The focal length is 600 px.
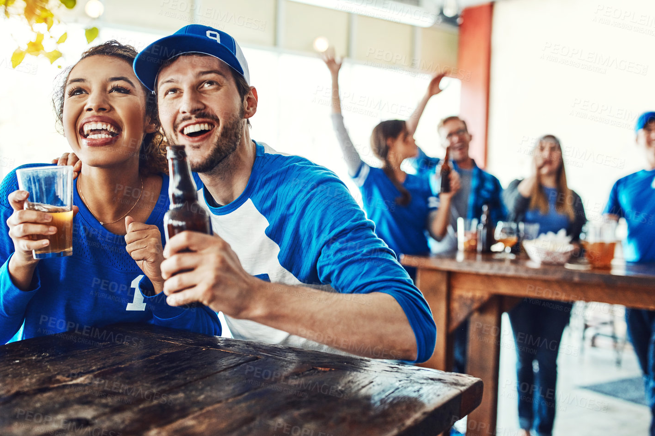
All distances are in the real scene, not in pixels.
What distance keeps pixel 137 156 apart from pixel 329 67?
1.43 meters

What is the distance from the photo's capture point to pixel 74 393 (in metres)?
0.95

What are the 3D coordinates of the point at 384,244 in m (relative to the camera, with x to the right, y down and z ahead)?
(0.13, 0.06, 1.34)

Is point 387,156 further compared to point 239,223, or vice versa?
point 387,156

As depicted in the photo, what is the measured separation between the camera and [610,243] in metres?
2.55

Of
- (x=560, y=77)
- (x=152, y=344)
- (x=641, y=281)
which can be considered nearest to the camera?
(x=152, y=344)

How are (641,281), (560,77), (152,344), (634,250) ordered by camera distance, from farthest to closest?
(560,77) > (634,250) > (641,281) > (152,344)

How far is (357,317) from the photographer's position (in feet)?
3.87

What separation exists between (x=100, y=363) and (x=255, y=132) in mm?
5950

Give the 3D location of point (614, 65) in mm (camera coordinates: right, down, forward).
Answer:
(3029, -1615, 6192)

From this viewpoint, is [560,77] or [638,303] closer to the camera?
[638,303]

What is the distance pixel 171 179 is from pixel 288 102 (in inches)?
235

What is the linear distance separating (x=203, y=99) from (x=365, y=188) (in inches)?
70.5

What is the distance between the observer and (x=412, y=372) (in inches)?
42.0

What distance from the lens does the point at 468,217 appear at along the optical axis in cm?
348

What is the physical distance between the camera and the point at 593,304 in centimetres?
609

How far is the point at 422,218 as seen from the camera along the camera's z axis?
3.21 m

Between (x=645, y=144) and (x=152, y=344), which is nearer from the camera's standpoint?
(x=152, y=344)

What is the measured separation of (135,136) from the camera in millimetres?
1584

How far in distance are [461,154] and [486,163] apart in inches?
167

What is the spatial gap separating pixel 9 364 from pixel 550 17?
275 inches

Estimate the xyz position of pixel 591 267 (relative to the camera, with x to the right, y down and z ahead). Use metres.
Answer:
(1.13, 0.21, 2.53)

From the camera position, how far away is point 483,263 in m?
2.60
